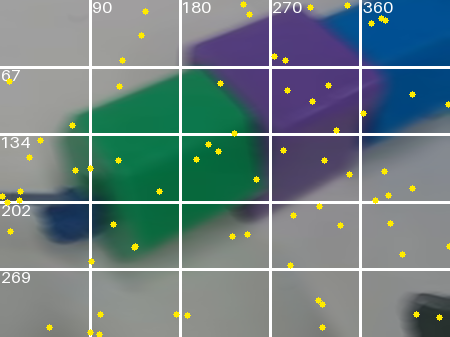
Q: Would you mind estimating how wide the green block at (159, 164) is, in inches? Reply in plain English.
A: From the image, the width of the green block at (159, 164) is estimated at 1.4 inches.
